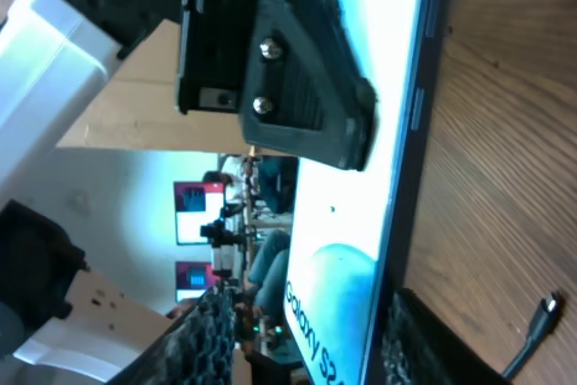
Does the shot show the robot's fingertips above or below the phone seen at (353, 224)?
below

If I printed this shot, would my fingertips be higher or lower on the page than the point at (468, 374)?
higher

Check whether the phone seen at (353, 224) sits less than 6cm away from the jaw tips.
yes

